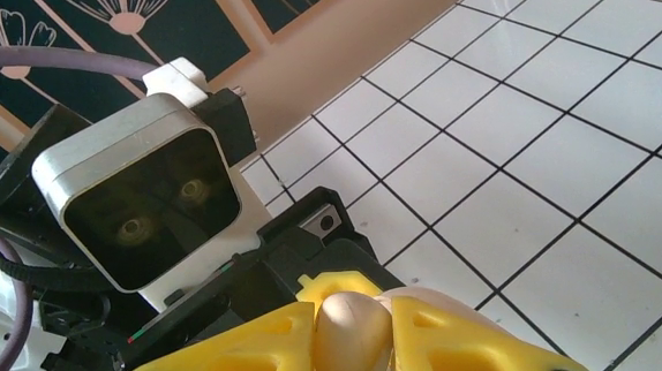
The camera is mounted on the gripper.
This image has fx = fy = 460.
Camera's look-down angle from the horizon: 42 degrees
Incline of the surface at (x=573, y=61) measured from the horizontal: 0 degrees
